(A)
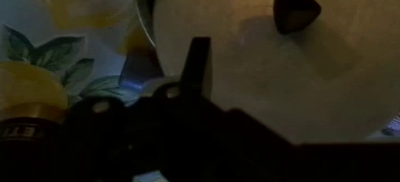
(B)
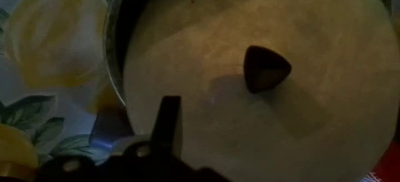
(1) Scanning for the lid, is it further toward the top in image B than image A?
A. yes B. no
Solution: B
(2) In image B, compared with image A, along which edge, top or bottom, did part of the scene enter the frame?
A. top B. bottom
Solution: A
